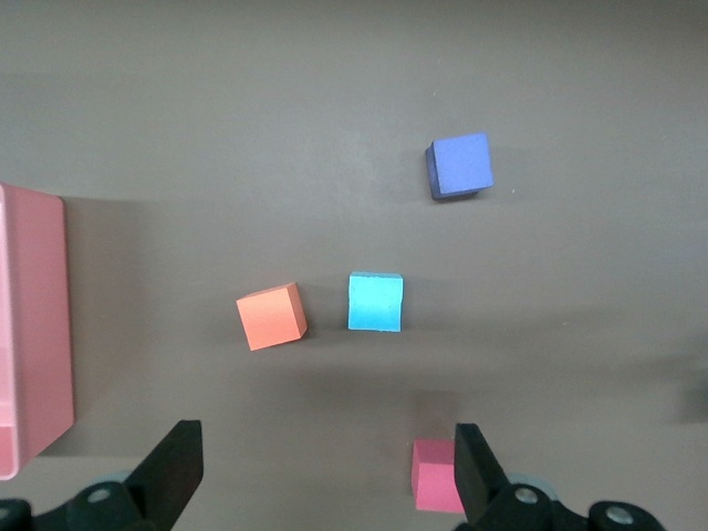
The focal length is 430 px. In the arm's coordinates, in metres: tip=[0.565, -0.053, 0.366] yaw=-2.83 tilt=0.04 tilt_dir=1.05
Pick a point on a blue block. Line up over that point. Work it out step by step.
Blue block: pixel (374, 292)
Going straight down, the gripper lands at: (356, 293)
Gap right in the image ≈ 0.020 m
Gap up in the image ≈ 0.001 m
Image right, in the arm's axes = (cos(yaw), sin(yaw)) = (cos(-2.83), sin(-2.83)) = (-0.952, -0.307)
Image up, in the arm's axes = (-sin(yaw), cos(yaw)) = (0.307, -0.952)
Move = gap right × image right + gap up × image up = 0.020 × (-0.952, -0.307) + 0.001 × (0.307, -0.952) = (-0.019, -0.007) m
Target = tip + move = (0.565, -0.053) + (-0.019, -0.007) = (0.546, -0.060) m
Distance to move = √((-0.019)² + (-0.007)²) = 0.02025 m
Lined up before the move (within 0.02 m)? 0.02025 ≥ 0.02, so no
